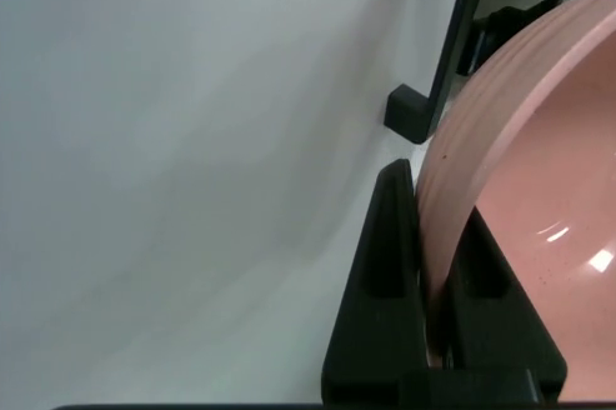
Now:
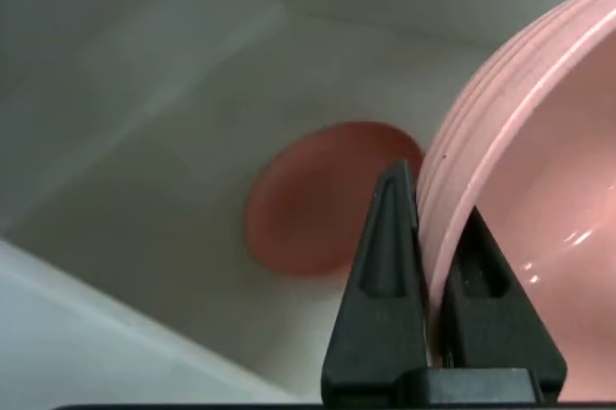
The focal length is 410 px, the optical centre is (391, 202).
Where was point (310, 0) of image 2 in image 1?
out of view
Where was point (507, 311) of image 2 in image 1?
on the gripper
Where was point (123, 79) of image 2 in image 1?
out of view
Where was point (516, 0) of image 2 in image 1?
out of view
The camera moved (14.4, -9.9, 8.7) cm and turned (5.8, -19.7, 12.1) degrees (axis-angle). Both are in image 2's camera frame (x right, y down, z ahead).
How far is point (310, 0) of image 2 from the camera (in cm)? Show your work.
In image 1: out of view, so can't triangulate
Estimated depth ≈ 56.8 cm
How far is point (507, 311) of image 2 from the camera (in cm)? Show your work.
In image 1: it moves with the camera, so can't triangulate
Estimated depth ≈ 7.3 cm
